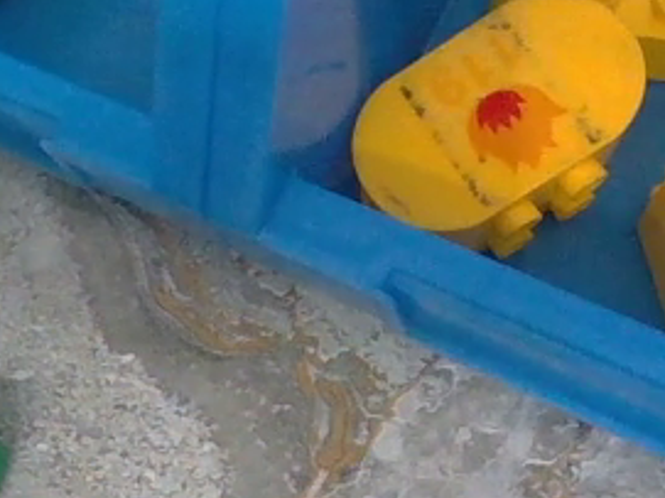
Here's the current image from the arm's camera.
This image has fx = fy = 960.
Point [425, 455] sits 234 mm from the camera.
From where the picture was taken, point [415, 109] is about 218 mm away.
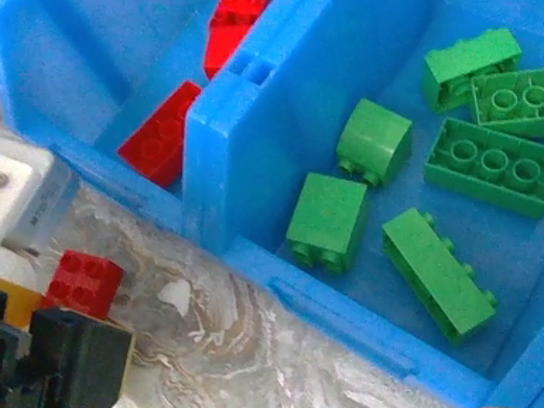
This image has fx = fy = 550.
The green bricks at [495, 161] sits 287 mm from the camera.
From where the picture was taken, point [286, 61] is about 230 mm away.
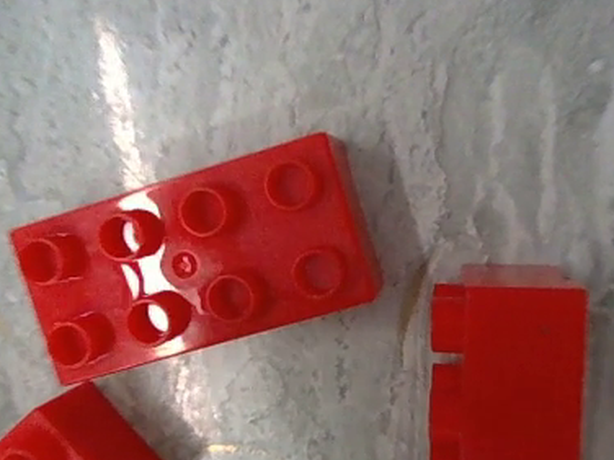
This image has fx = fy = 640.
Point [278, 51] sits 133 mm from the camera.
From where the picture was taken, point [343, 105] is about 131 mm away.
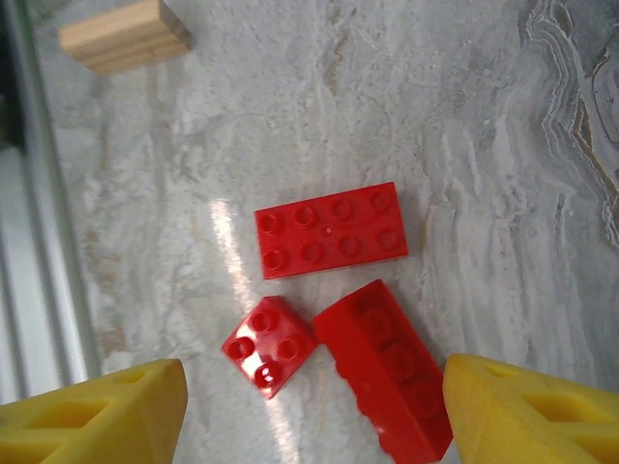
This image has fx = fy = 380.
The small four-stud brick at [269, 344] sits 163 mm from the camera.
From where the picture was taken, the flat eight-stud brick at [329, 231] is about 162 mm away.
